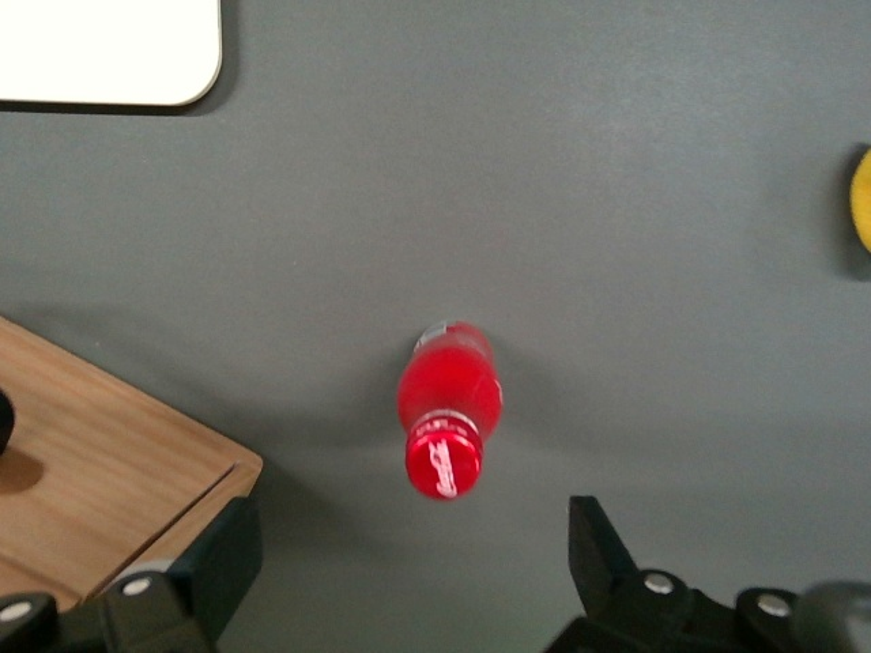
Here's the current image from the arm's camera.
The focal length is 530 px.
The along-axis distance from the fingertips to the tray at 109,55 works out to 20.8 cm.
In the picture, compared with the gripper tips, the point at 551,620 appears lower.
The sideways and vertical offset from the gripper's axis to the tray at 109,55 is 20.7 cm to the left and 20.5 cm up.
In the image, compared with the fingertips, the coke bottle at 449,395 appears higher.
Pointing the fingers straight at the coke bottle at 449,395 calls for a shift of 1.3 cm to the right and 1.6 cm up.
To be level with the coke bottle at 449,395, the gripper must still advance 6.7 cm.
